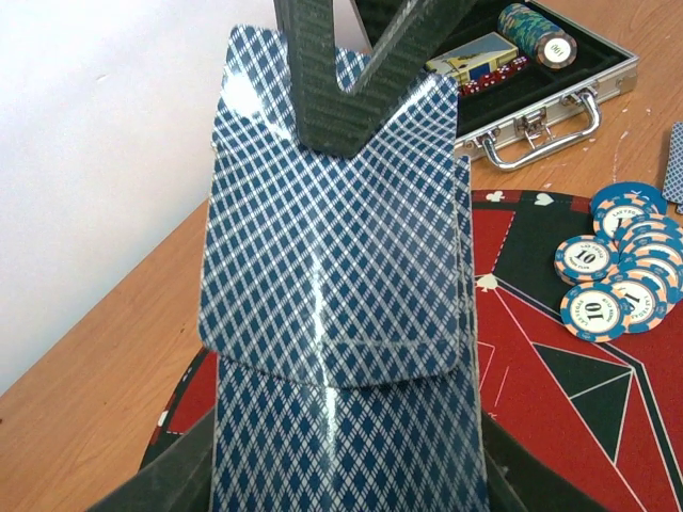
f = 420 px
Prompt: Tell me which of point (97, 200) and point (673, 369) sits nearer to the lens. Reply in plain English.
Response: In the comparison between point (97, 200) and point (673, 369), the closer to the camera is point (673, 369).

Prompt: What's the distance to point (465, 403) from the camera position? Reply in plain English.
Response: The depth of point (465, 403) is 6.4 cm.

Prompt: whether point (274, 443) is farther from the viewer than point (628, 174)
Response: No.

